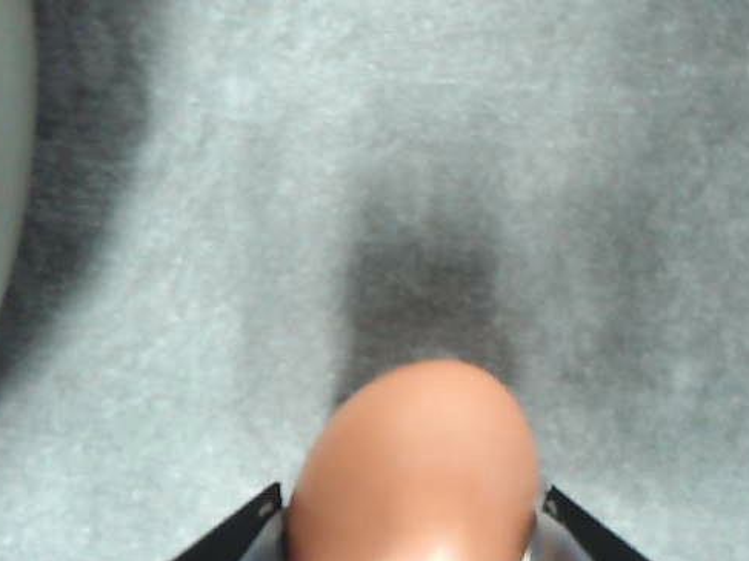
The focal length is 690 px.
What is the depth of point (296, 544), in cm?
11.4
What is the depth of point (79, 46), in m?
0.144
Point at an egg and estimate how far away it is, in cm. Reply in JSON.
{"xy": [408, 526], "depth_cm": 10.4}
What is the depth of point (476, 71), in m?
0.133
